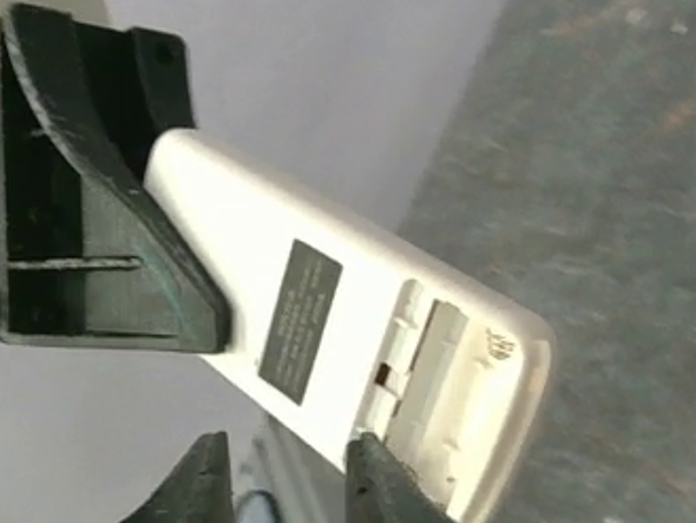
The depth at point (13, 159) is 26.7 centimeters.
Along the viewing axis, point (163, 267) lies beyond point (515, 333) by 5.9 centimeters.
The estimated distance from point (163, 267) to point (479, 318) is 9.3 centimeters.
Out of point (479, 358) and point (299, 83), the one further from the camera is point (299, 83).
